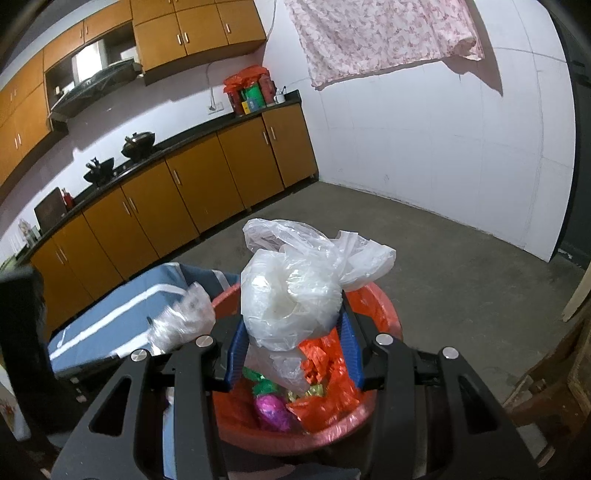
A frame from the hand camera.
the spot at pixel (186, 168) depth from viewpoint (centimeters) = 142.3
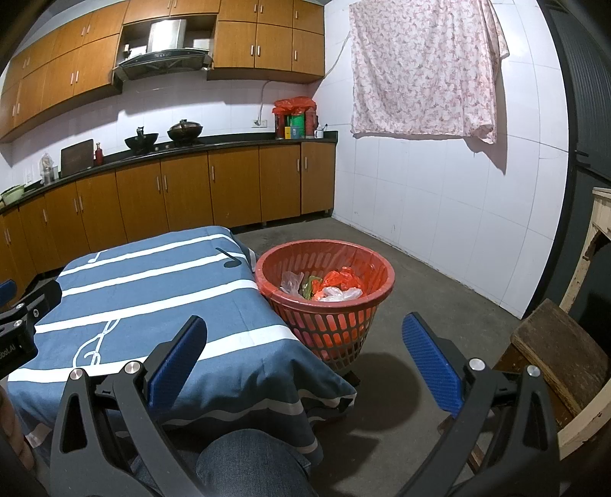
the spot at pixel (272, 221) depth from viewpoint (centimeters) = 218.1
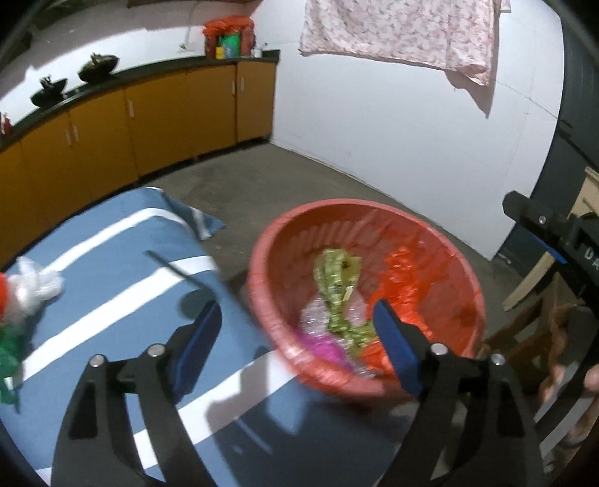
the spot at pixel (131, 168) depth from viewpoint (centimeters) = 113.3
